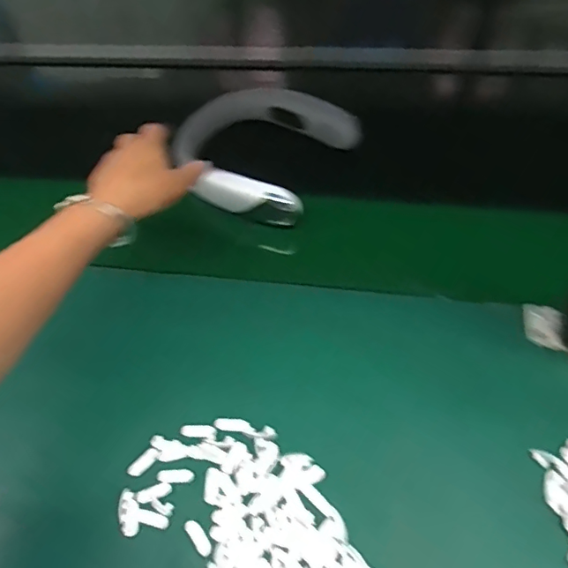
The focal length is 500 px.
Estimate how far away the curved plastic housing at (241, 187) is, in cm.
62.1
